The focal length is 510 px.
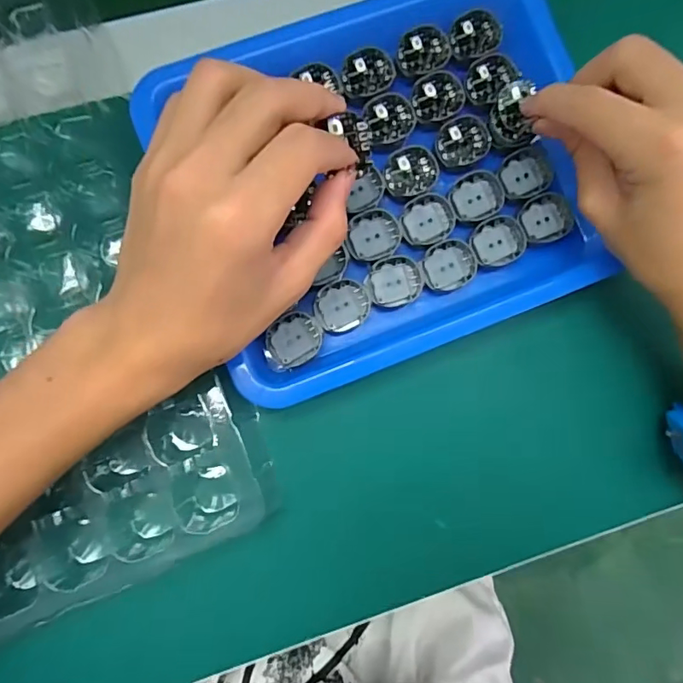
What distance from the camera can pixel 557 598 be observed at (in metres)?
1.002

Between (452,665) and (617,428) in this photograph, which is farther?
(452,665)

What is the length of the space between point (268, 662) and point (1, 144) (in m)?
0.349

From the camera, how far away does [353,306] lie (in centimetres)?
26.1

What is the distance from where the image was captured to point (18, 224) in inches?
10.19

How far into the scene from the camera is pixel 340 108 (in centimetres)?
20.9

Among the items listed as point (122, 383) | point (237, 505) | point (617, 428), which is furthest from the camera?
point (617, 428)

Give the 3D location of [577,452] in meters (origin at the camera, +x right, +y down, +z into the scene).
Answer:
(0.132, 0.062, 0.285)

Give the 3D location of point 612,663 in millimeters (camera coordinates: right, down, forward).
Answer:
(494, 588, 929)

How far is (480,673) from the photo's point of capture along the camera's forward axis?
35.0 centimetres

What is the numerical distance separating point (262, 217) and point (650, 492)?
24.9cm

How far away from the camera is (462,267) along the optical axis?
0.267 m

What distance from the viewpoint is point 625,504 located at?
27.4cm

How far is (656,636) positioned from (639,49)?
101.4cm

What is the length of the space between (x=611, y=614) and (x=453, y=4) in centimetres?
104.7

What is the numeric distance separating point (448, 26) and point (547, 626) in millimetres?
1093

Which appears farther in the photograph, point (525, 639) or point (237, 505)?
point (525, 639)

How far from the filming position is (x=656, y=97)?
0.205 meters

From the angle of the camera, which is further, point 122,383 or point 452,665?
point 452,665

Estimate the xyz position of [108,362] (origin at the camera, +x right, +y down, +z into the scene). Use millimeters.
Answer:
(-88, 8, 192)

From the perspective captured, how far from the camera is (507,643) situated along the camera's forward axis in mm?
373

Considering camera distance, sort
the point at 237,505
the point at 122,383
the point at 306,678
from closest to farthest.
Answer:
the point at 122,383 < the point at 237,505 < the point at 306,678

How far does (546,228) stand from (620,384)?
0.095 m
